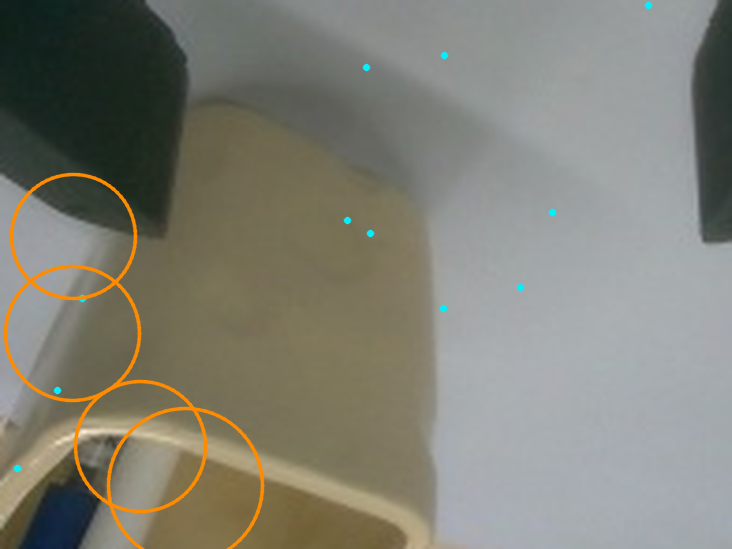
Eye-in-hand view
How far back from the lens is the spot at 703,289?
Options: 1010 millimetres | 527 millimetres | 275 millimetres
275 millimetres
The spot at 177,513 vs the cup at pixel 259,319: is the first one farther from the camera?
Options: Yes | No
Yes
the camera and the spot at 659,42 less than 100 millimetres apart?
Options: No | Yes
No
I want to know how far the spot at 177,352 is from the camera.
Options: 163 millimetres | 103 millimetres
163 millimetres
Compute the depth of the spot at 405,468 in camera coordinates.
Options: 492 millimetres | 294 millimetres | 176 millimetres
176 millimetres
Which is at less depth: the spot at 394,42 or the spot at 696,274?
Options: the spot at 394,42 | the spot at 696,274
the spot at 394,42
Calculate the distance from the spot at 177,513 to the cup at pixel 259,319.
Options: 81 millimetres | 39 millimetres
81 millimetres
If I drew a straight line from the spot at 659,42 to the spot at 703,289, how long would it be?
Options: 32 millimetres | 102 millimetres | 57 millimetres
102 millimetres
